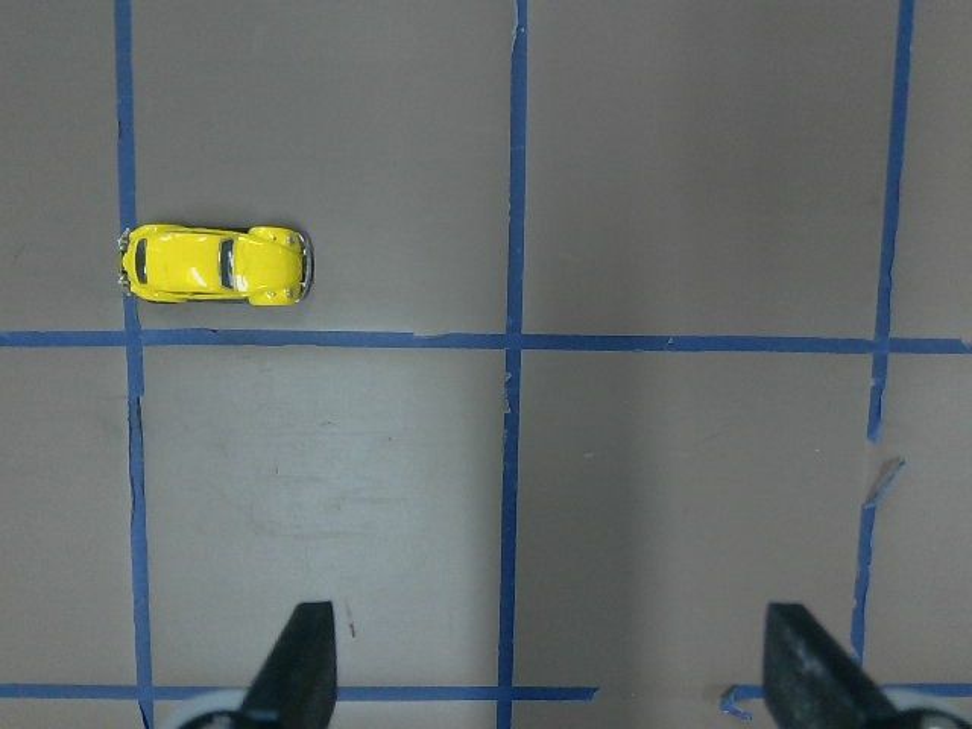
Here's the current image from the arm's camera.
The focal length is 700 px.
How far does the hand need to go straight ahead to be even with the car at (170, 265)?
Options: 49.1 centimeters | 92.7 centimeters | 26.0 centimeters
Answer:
26.0 centimeters
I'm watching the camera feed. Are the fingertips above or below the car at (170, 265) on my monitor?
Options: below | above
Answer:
below
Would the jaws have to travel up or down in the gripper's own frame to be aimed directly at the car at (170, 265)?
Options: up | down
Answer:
up
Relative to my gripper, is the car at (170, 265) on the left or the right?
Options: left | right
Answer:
left
